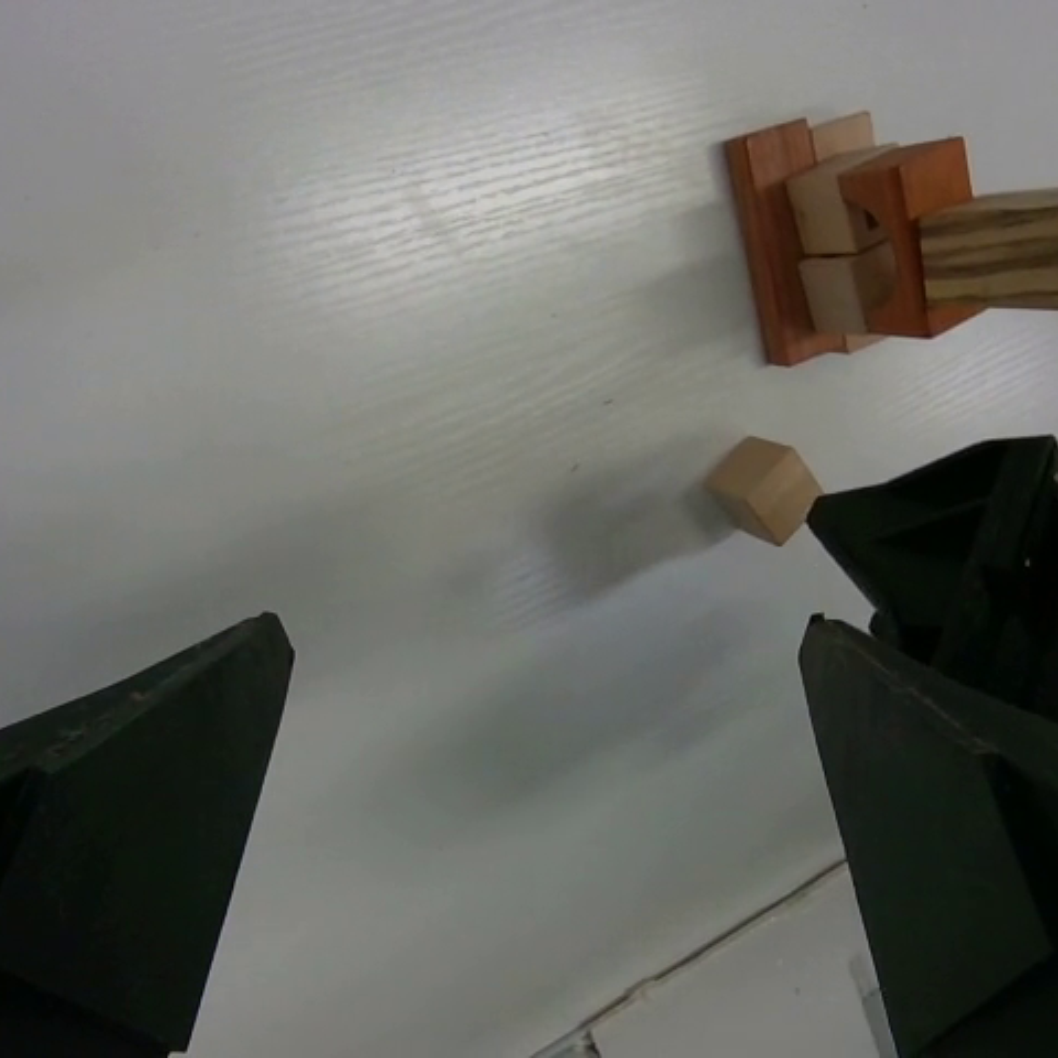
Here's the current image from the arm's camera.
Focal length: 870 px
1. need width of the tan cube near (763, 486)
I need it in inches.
1.6 in.
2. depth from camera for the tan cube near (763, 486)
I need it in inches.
13.3 in.
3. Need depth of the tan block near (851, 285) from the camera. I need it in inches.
12.4 in.
